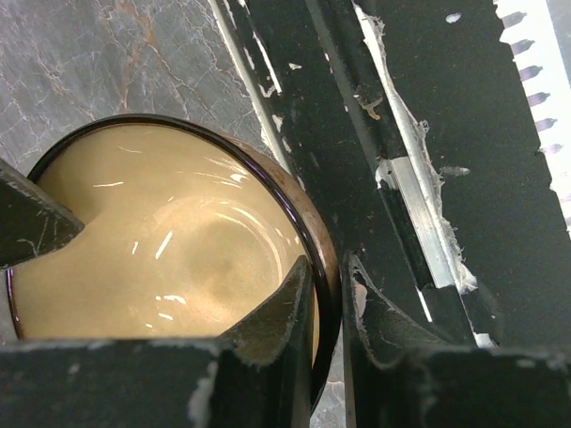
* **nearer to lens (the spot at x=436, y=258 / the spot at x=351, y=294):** the spot at x=351, y=294
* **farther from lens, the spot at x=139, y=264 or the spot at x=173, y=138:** the spot at x=139, y=264
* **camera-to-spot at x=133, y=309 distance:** 7.7 inches
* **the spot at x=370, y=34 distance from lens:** 6.7 inches
